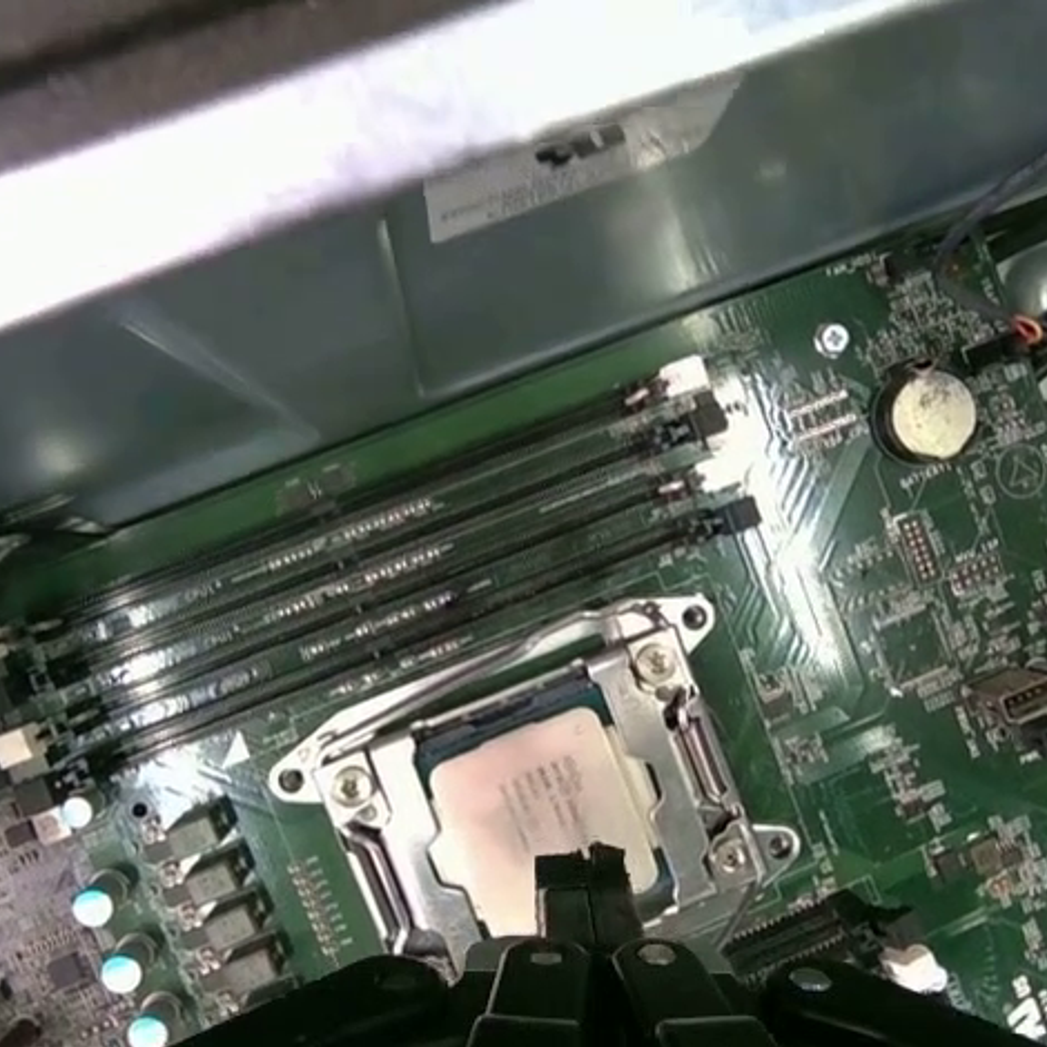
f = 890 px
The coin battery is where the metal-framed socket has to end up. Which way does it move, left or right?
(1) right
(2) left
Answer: 1
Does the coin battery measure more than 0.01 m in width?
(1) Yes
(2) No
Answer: 1
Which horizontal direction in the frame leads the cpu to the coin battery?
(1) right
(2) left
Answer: 1
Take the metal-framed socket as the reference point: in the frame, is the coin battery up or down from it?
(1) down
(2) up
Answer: 2
